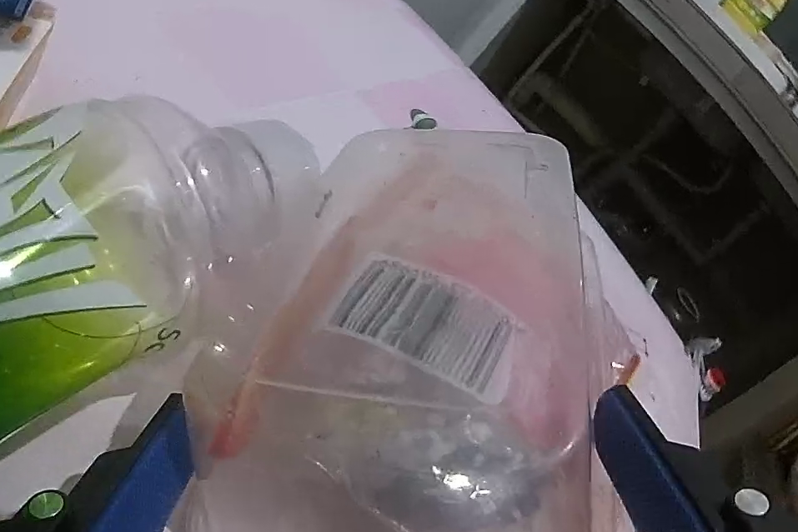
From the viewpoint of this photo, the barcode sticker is 118 millimetres away.
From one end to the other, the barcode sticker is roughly 41 millimetres.
